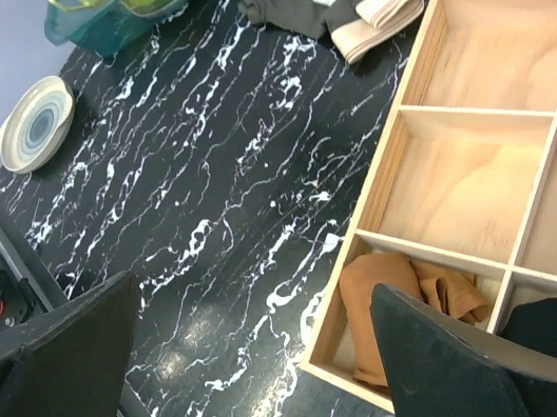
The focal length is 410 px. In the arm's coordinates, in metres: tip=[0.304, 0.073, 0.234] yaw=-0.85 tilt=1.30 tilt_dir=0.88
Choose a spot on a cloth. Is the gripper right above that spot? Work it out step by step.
Cloth: pixel (550, 325)
Where the gripper would land: (389, 354)
Error right in the image ≈ 0.105 m
Error up in the image ≈ 0.004 m
Image right, in the arm's axes = (cos(yaw), sin(yaw)) = (cos(-0.85), sin(-0.85)) = (0.660, -0.751)
Image up, in the arm's axes = (-sin(yaw), cos(yaw)) = (0.751, 0.660)
Move = error right · image right + error up · image up = 0.105 · (0.660, -0.751) + 0.004 · (0.751, 0.660) = (0.072, -0.076) m
Goal = tip + move = (0.304, 0.073) + (0.072, -0.076) = (0.376, -0.003) m
Distance to move = √(0.072² + (-0.076)²) = 0.105 m
Lined up (within 0.02 m)? 0.105 ≥ 0.02, so no
